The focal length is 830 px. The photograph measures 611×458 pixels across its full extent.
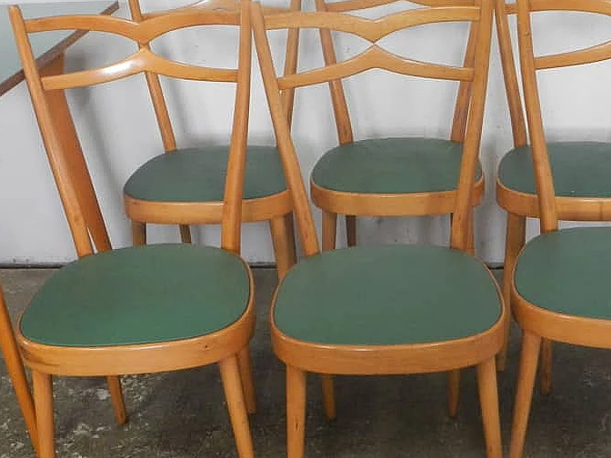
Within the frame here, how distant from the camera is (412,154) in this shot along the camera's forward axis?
2.02 m

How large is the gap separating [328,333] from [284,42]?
3.92 feet

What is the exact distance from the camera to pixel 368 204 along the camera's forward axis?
6.01ft

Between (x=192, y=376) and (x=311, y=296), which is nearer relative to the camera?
(x=311, y=296)

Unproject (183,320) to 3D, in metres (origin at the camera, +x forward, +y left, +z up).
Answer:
(1.43, 0.21, -0.16)

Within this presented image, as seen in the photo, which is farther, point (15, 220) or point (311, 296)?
point (15, 220)

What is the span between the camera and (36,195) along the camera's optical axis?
104 inches

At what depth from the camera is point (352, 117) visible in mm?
2407

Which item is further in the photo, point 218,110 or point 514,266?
point 218,110

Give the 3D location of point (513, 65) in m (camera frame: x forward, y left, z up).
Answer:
(1.81, -0.46, 0.36)

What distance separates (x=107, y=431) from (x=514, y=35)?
1.44 metres

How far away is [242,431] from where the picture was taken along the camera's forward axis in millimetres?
1499

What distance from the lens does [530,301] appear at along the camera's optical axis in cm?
142

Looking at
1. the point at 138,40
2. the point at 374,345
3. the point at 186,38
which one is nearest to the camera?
the point at 374,345

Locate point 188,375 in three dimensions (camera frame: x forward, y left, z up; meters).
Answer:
(2.14, 0.30, -0.37)

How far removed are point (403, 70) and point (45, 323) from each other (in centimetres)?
79

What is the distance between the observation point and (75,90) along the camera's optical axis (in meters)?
2.51

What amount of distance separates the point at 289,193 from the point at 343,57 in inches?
26.3

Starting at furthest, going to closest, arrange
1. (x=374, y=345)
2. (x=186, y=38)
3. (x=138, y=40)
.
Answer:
1. (x=186, y=38)
2. (x=138, y=40)
3. (x=374, y=345)

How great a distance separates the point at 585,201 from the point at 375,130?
83 centimetres

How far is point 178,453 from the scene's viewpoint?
1.86 m

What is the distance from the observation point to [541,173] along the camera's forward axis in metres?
1.61

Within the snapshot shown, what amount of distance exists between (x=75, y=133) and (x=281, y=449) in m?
0.85
